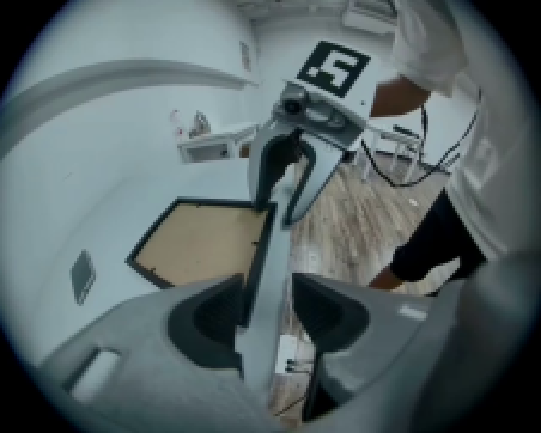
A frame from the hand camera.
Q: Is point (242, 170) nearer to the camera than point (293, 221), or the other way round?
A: Point (293, 221).
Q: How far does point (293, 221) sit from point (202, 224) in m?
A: 0.121 meters.
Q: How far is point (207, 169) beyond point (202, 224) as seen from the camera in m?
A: 0.169 meters.
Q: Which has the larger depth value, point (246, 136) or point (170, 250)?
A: Point (246, 136).
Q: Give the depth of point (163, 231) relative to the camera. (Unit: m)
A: 0.158 meters.
